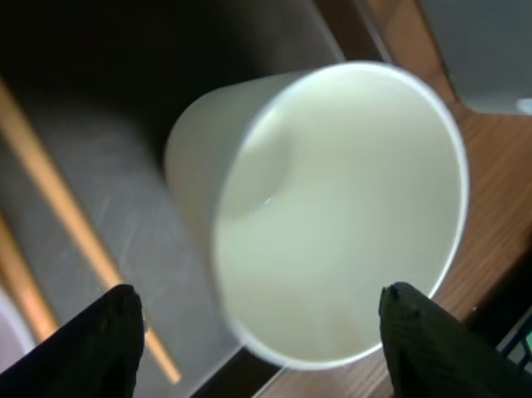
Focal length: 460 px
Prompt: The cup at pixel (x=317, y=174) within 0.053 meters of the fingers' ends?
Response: No.

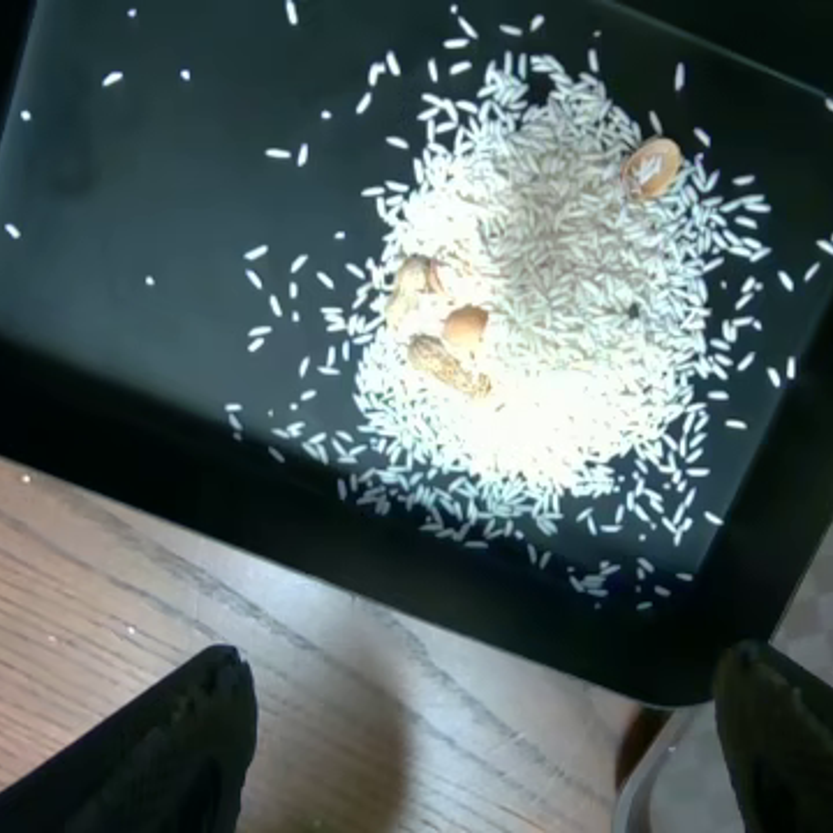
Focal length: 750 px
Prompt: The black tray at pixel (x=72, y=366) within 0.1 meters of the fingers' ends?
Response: No.

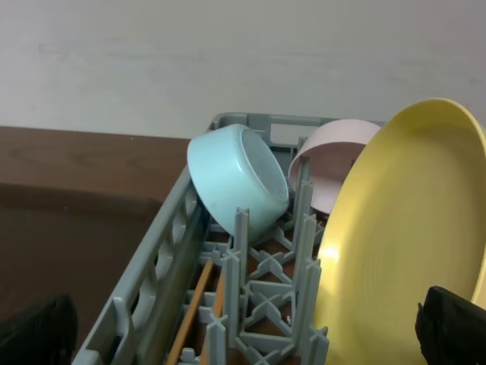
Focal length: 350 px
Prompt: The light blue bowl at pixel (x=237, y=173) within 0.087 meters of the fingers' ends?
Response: No.

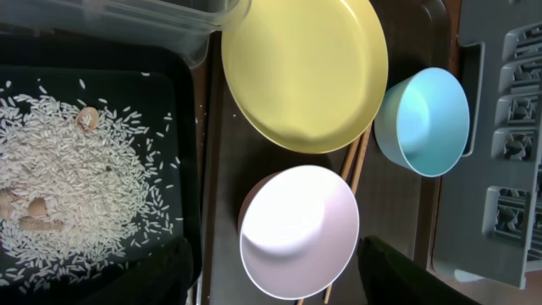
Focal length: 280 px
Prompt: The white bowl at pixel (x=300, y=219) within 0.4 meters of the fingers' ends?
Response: Yes.

